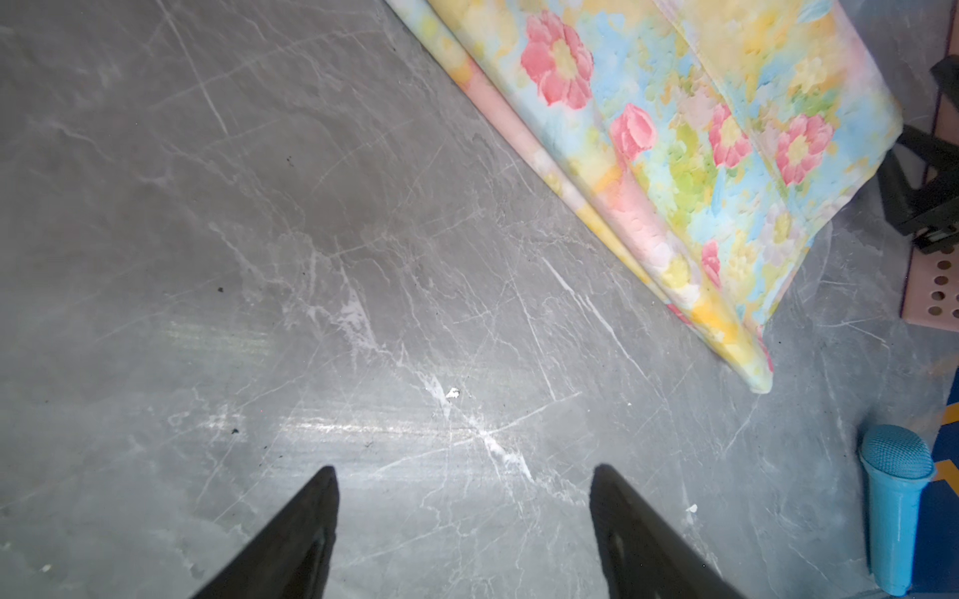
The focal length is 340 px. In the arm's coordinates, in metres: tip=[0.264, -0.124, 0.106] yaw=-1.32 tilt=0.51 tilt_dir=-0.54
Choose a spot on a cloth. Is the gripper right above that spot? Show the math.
Cloth: pixel (704, 121)
Going straight down, the gripper lands at: (406, 375)
Offset right in the picture ≈ 0.202 m
Offset up in the picture ≈ 0.142 m
Picture right, in the arm's axes = (cos(yaw), sin(yaw)) = (cos(-1.32), sin(-1.32)) = (0.248, -0.969)
Picture up, in the arm's axes = (-sin(yaw), cos(yaw)) = (0.969, 0.248)
Move = offset right * picture right + offset up * picture up = 0.202 * (0.248, -0.969) + 0.142 * (0.969, 0.248) = (0.188, -0.161) m
New position = tip + move = (0.264, -0.124) + (0.188, -0.161) = (0.452, -0.285) m
Length of the move = sqrt(0.188^2 + (-0.161)^2) = 0.248 m
Lined up (within 0.02 m)? 0.248 >= 0.02, so no
